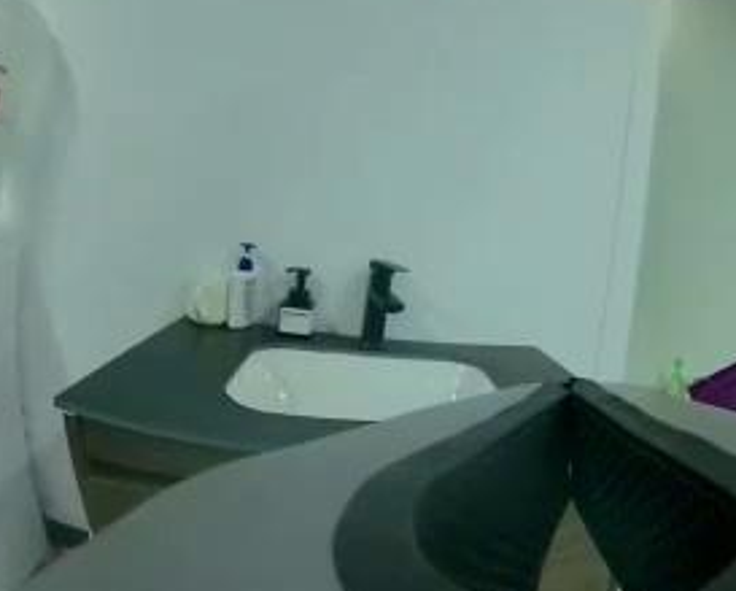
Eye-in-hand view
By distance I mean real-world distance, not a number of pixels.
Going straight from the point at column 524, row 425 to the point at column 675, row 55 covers 154.8 cm.
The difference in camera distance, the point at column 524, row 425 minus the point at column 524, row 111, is -81.5 cm.
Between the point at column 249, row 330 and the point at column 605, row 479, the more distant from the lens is the point at column 249, row 330.
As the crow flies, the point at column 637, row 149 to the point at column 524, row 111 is 37.9 cm.
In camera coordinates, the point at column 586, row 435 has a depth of 9.6 cm.
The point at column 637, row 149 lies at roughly 92.6 cm from the camera.
